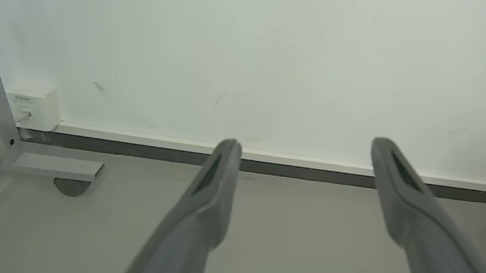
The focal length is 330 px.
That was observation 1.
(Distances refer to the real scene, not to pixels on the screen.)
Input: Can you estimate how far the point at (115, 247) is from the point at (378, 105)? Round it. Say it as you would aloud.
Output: sixty-one centimetres
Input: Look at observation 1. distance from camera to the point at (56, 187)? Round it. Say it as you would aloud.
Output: seventy-five centimetres
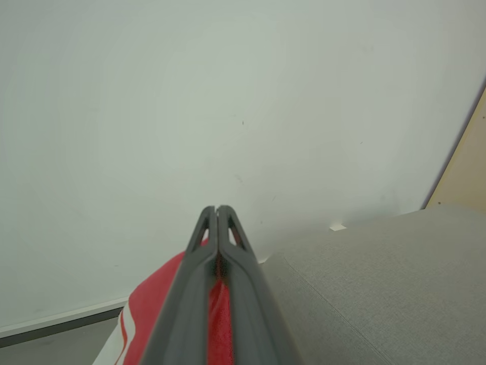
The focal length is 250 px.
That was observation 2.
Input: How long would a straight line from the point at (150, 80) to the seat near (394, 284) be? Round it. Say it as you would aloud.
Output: sixty-eight centimetres
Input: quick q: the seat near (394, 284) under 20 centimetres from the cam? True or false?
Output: false
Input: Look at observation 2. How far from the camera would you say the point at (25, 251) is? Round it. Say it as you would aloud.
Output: fifty centimetres
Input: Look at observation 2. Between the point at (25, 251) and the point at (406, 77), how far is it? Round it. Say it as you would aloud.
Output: one hundred thirty-four centimetres
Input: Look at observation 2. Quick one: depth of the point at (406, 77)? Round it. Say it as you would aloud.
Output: ninety-nine centimetres
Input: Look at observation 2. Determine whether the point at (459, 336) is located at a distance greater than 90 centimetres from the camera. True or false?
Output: false
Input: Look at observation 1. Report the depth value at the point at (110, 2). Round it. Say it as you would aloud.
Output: sixty-seven centimetres
